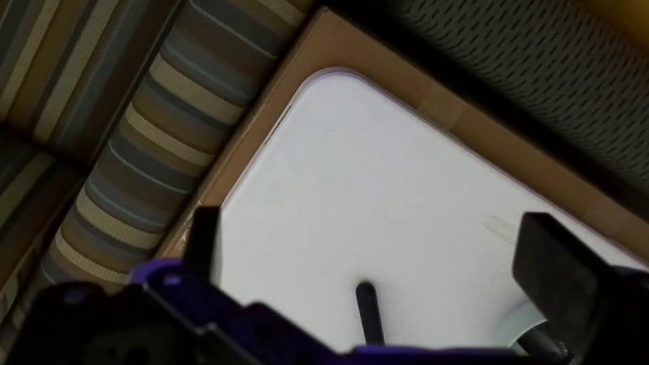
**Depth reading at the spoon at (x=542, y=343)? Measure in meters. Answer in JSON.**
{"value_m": 0.676}

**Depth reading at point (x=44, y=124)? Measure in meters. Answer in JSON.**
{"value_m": 0.825}

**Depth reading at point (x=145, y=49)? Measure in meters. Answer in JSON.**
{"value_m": 0.795}

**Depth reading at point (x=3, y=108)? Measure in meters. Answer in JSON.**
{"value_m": 0.812}

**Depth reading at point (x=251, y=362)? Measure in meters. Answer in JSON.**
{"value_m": 0.084}

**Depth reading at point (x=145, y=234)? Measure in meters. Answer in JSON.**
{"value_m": 0.719}

